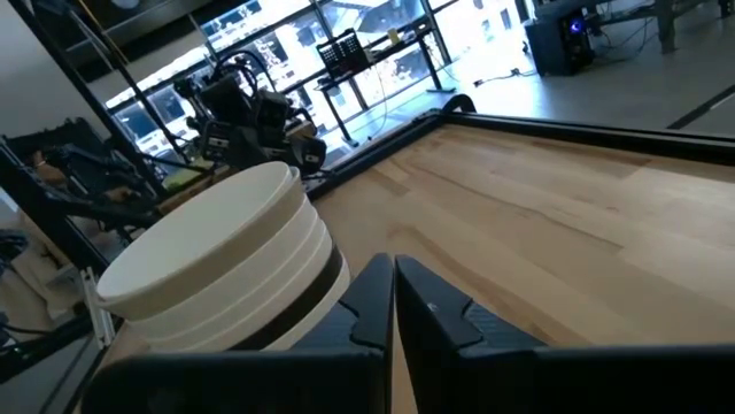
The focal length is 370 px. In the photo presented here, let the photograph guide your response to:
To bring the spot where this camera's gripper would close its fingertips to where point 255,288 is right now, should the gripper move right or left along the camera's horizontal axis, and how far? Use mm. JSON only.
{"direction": "left", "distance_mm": 76}

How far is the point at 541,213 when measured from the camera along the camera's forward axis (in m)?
0.38

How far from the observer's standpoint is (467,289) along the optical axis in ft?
1.11

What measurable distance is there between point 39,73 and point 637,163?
4.98 meters

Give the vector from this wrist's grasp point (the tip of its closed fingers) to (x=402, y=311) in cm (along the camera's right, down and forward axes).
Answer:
(-0.1, 0.8, -1.6)

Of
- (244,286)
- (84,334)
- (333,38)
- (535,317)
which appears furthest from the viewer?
(333,38)

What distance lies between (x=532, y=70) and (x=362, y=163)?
367.3cm

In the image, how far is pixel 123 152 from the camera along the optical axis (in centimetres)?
203.9

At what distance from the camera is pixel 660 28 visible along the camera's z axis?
8.990 feet

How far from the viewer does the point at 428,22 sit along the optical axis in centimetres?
400.1

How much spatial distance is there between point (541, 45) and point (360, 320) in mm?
3891

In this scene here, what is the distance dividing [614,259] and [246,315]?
0.907ft

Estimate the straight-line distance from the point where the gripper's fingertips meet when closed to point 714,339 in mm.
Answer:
222

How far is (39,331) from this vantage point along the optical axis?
0.73m

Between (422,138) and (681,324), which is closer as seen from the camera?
(681,324)

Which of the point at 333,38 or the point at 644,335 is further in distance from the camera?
the point at 333,38

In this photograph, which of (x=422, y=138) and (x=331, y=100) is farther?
(x=331, y=100)

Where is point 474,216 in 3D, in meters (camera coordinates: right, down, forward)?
(0.127, 0.012, 0.437)

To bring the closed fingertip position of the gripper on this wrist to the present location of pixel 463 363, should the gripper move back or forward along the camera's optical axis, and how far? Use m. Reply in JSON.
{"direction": "back", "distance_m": 0.051}

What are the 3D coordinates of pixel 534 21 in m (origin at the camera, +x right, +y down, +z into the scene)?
(1.478, -1.615, 3.251)

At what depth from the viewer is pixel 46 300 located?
5.654ft

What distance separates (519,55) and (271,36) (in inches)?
105.24

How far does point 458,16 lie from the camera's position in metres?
4.03

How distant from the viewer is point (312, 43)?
159.80 inches

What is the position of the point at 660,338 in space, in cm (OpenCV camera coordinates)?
(18.0, 8.1, 22.6)

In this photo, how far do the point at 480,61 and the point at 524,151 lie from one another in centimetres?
411.0

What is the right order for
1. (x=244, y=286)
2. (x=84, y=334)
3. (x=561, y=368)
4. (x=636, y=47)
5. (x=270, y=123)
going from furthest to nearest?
(x=636, y=47), (x=84, y=334), (x=270, y=123), (x=244, y=286), (x=561, y=368)
